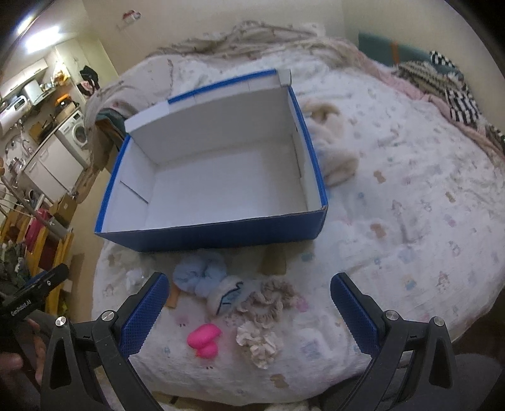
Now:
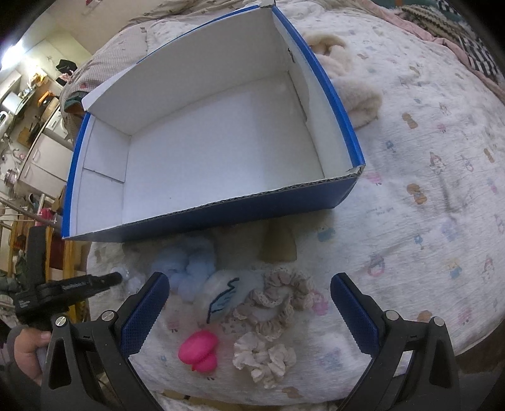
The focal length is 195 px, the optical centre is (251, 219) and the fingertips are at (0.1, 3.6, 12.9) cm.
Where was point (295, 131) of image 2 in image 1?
[292, 184]
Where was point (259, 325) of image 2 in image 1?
[257, 316]
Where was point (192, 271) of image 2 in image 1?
[210, 273]
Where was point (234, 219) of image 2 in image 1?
[241, 240]
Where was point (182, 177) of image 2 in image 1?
[203, 206]
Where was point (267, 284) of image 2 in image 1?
[264, 289]
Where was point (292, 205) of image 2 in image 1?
[283, 232]
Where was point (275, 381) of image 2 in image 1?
[266, 362]
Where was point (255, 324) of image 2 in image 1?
[254, 316]
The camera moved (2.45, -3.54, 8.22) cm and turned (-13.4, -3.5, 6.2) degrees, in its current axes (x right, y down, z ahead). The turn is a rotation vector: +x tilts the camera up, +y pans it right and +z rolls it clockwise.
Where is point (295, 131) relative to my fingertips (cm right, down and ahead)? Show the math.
Match in image 1: (292, 184)
Lens distortion: small
With the camera's turn undone = (292, 184) rotated by (13.4, 3.5, -6.2) degrees = (301, 128)
Parallax in x = 301 − 295 = 6 px, too small to triangulate
Estimated depth ≈ 21.5 cm
Right of the camera ≈ 5.4 cm
Down from the camera ≈ -10.7 cm
Offset = (right, down, depth) − fingertips = (5.4, -10.7, 21.5) − (0.1, 3.6, 12.9) = (5.3, -14.3, 8.6) cm
Between the fingers? no
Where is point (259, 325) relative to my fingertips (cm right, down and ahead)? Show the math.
Match in image 1: (257, 316)
Lens distortion: noticeable, but triangulation still works here
With the camera's turn undone = (257, 316) rotated by (13.4, 3.5, -6.2) degrees = (275, 263)
Parallax in y = 263 − 325 = -62 px
Pixels from centre = 263 − 219 = 44 px
Depth = (focal length × move down − pixels from centre × move ahead) / parallax = (195 × (-3.54) − 44 × 8.22) / (-62) = (-690.3 − 361.68) / (-62) = -1051.98 / (-62) = 17.0 cm
Right of the camera ≈ 0.8 cm
Down from the camera ≈ 10.4 cm
Offset = (right, down, depth) − fingertips = (0.8, 10.4, 17.0) − (0.1, 3.6, 12.9) = (0.7, 6.8, 4.1) cm
Between the fingers? no
